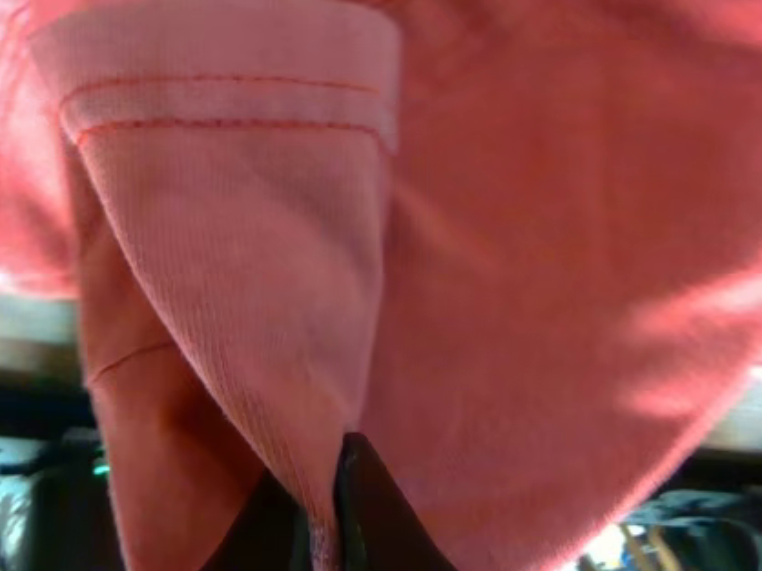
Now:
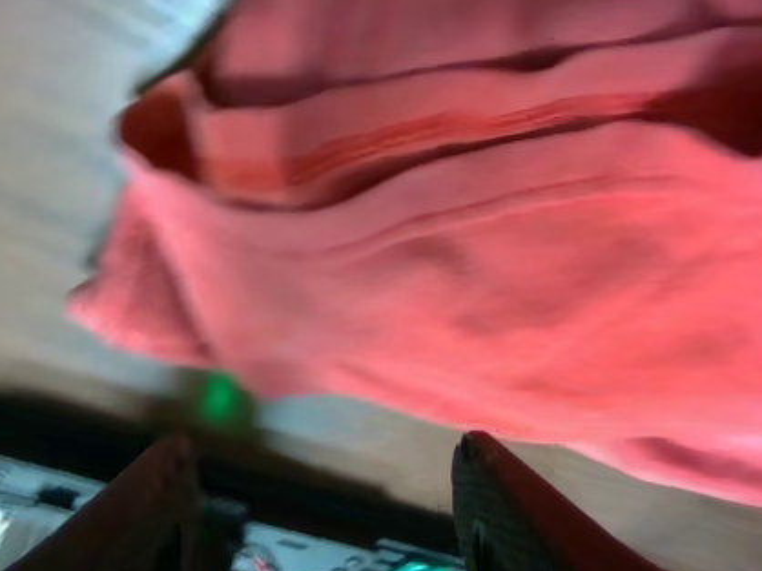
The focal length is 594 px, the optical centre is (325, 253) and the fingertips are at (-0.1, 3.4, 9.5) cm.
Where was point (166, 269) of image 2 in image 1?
[19, 200]
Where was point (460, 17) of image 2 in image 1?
out of view
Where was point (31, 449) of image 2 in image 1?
out of view
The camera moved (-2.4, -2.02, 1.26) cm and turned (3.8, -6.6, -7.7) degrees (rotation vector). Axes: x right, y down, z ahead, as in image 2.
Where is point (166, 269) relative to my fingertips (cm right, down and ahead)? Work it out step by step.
Match in image 1: (19, 200)
Lens distortion: small
With the camera's turn undone = (19, 200) rotated by (-3.8, 6.6, 7.7) degrees = (109, 207)
Shift in y = 207 - 269 = -62 px
Pixels from centre = 207 - 253 = -46 px
Depth = (focal length * move down - pixels from centre * move ahead) / shift = (594 * (-2.02) - (-46) * 1.26) / (-62) = (-1199.88 - (-57.96)) / (-62) = -1141.92 / (-62) = 18.4 cm
Right of the camera = (x - centre x) * depth / focal length = (166 - 325) * 18.4 / 594 = -4.9 cm
Down from the camera = (y - centre y) * depth / focal length = (269 - 253) * 18.4 / 594 = 0.5 cm
Offset = (right, down, depth) - fingertips = (-4.9, 0.5, 18.4) - (-0.1, 3.4, 9.5) = (-4.8, -2.9, 8.9) cm
If I closed now, would that point be between the fingertips? no
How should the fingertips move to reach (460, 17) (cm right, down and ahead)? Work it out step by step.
Match in image 1: out of view, so can't triangulate
Depth ≈ 13.5 cm
Right of the camera = (x - centre x) * depth / focal length = (460 - 325) * 13.5 / 594 = 3.1 cm
Down from the camera = (y - centre y) * depth / focal length = (17 - 253) * 13.5 / 594 = -5.4 cm
Offset = (right, down, depth) - fingertips = (3.1, -5.4, 13.5) - (-0.1, 3.4, 9.5) = (3.2, -8.8, 4.0) cm
If I closed now, would that point be between the fingertips? no
